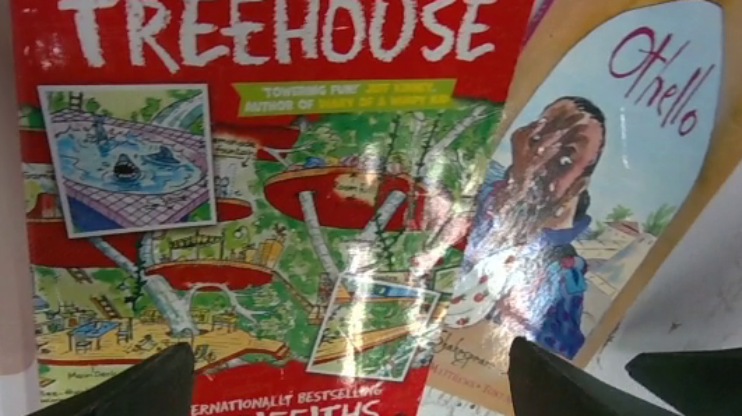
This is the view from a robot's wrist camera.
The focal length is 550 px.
If the tan book at (629, 189) and the red Treehouse book at (278, 201) swapped places, which way would the tan book at (629, 189) have to move across the image, left or right?
left

Which way would a fan aimed from the red Treehouse book at (278, 201) at the tan book at (629, 189) push the air, left or right as seen by the camera?
right

With only the camera's flash as light, would the tan book at (629, 189) receive more flash light than the red Treehouse book at (278, 201)?
no

Using a heat-style depth colormap where near is light and far is dark, would the red Treehouse book at (278, 201) or the tan book at (629, 189) be the darker patch? Answer the tan book at (629, 189) or the red Treehouse book at (278, 201).
the tan book

